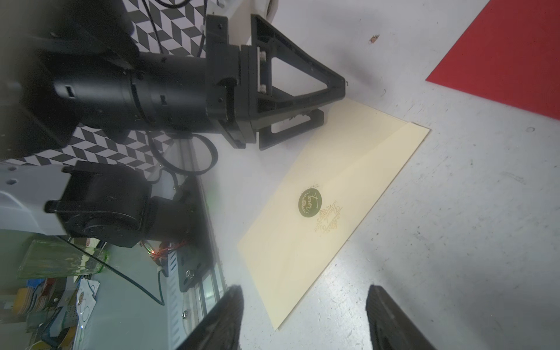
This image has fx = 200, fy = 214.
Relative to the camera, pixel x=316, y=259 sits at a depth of 18.7cm.
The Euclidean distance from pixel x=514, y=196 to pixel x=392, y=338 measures 12.5cm.
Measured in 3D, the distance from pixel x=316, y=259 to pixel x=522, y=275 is 13.5cm.
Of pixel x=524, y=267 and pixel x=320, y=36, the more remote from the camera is pixel x=320, y=36.
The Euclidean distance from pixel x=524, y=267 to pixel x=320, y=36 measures 31.7cm.
